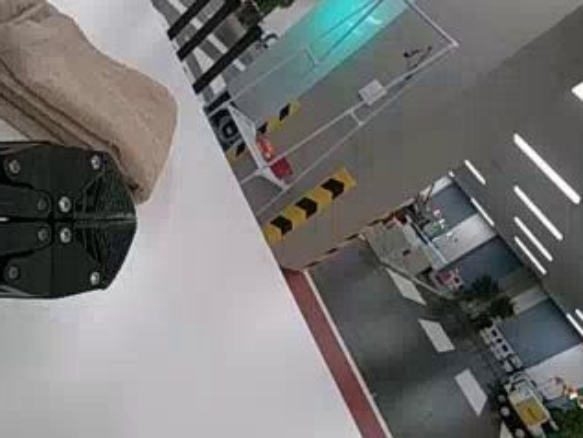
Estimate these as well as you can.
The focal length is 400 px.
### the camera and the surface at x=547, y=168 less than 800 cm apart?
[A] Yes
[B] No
A

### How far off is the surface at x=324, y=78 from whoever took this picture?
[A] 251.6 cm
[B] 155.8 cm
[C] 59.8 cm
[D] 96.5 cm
A

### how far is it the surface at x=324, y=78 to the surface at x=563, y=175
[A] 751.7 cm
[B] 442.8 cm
B

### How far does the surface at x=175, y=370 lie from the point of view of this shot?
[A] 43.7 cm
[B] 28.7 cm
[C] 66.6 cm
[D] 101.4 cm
B

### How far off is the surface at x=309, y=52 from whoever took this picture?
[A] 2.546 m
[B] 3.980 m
A

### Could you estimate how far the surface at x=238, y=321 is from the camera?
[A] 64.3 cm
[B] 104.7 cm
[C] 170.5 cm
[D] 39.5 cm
D

